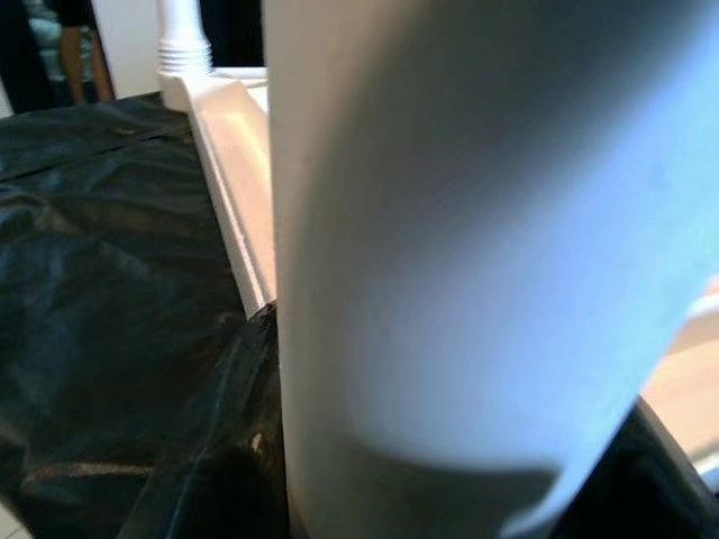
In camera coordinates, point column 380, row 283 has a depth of 5 centimetres.
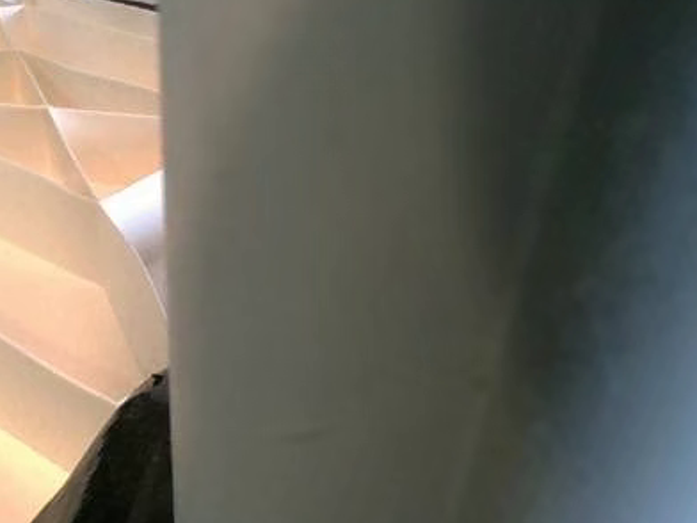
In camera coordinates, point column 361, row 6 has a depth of 4 centimetres.
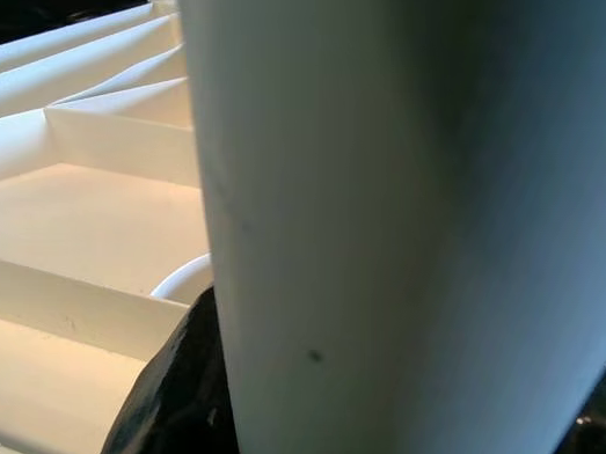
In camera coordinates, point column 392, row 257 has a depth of 5 centimetres.
